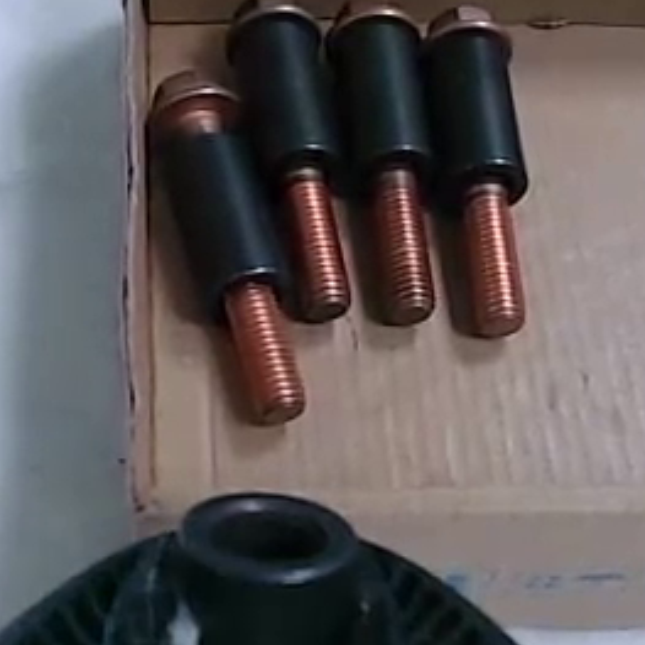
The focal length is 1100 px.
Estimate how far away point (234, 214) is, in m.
0.206
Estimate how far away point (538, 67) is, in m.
0.250
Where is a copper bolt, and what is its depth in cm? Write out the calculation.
Position in the image: (489, 217)
Edges: (485, 182), (500, 336)
Span in pixels = sqrt((500 - 485)**2 + (336 - 182)**2) = 155 px
Real span ~ 3.2 cm
Depth = focal length * real span / span in pixels = 1100 * 3.2 / 155 = 22.7 cm
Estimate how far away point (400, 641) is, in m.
0.113
